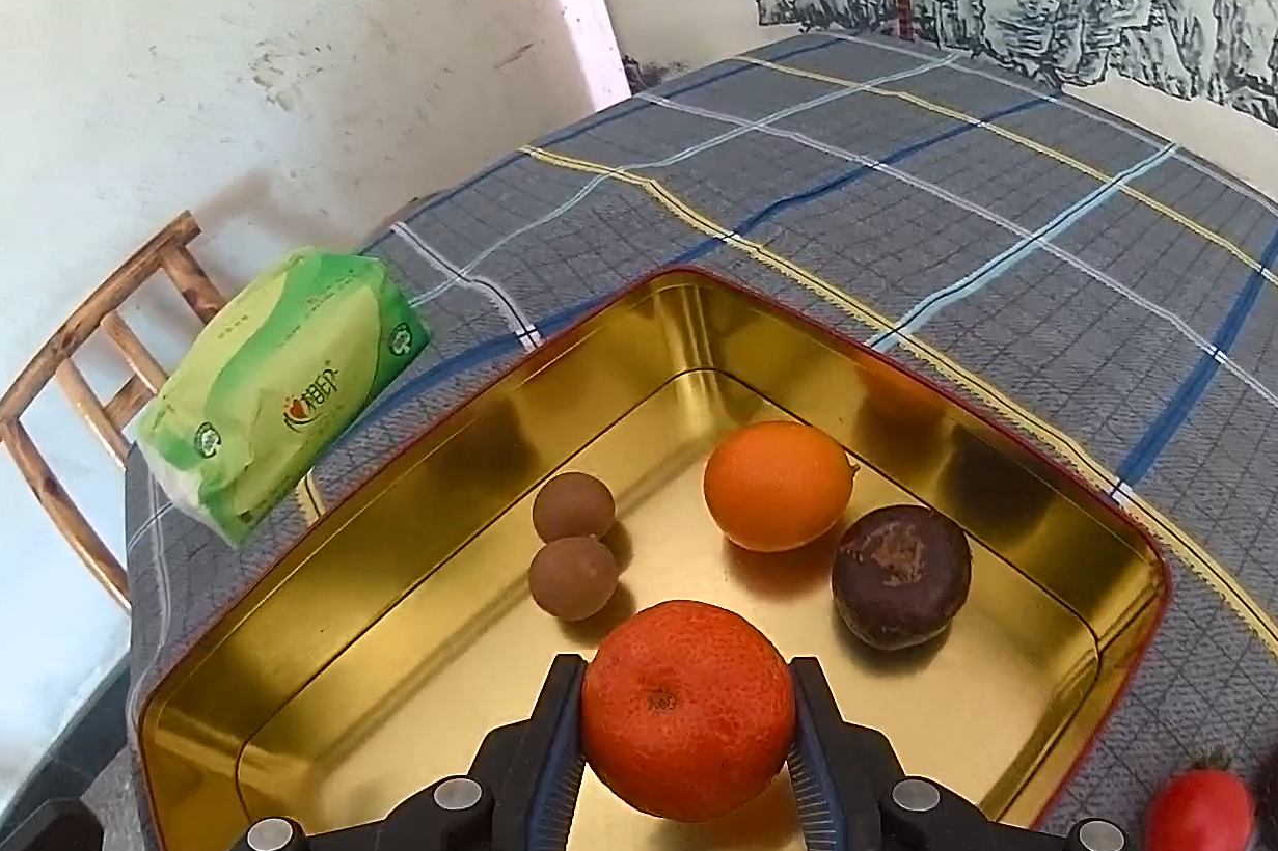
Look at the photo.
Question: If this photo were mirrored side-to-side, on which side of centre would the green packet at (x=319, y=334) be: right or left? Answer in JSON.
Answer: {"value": "right"}

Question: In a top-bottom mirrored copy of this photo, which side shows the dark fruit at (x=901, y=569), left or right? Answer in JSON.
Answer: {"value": "right"}

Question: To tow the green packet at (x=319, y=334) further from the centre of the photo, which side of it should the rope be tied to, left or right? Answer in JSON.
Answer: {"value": "left"}

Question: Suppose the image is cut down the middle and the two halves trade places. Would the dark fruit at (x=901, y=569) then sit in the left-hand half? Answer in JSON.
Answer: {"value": "yes"}

